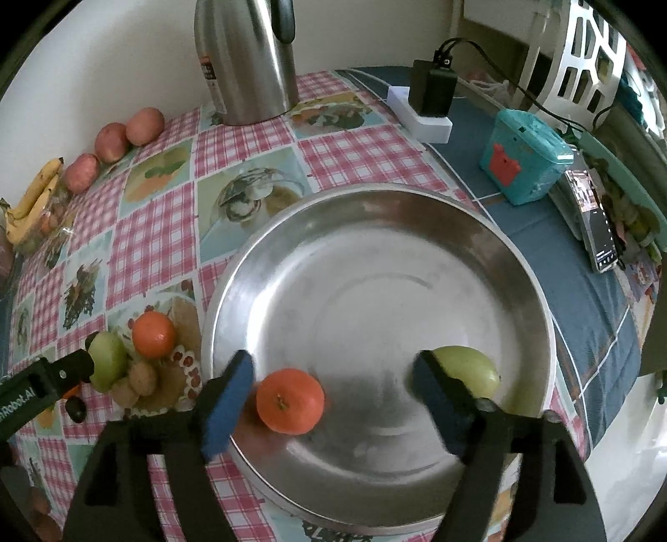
Prompt: Verify: the teal box located at [521, 163] has smaller depth from the camera than the tangerine located at [289, 400]. Yes or no?
Response: no

Prompt: Verify: the spot at pixel [362, 432] has smaller depth from the camera than the steel plate located at [375, 217]. Yes or no?
Response: yes

Prompt: Verify: the spot at pixel [234, 294] has smaller depth from the camera than the green fruit located at [471, 371]. Yes or no?
Response: no

Prompt: Verify: the black adapter located at [429, 92] has smaller depth from the camera than the spot at pixel [368, 430]. Yes or no?
Response: no

